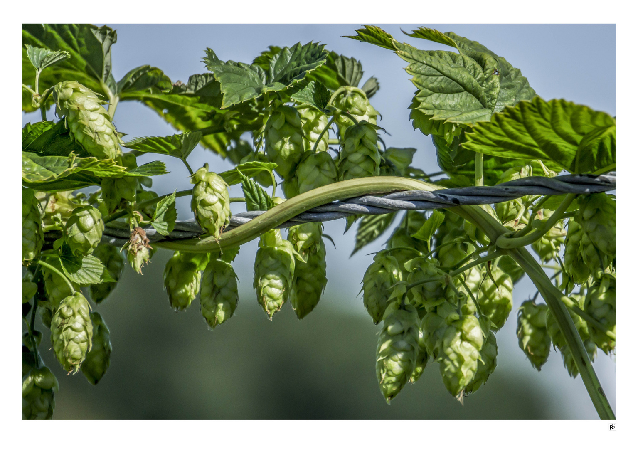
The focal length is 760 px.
how far away is the twisted metal wire from the camera in this shot
In centimeters, please.

32.6 centimeters or so.

I'd like the real length of the green hop cone @ column 397, row 349, please. In centimeters, please.

It comes to about 4.1 centimeters.

Quick check: the green hop cone @ column 397, row 349 wider than 4 centimeters? Yes or no?

No

Before I do anything, I need to know how wide the twisted metal wire is. In centimeters, please.

I'd say 0.7 centimeters.

How far is the twisted metal wire @ column 400, row 202 located from the green hop cone @ column 397, row 349, in centimeters?

Estimated: 6.2 centimeters.

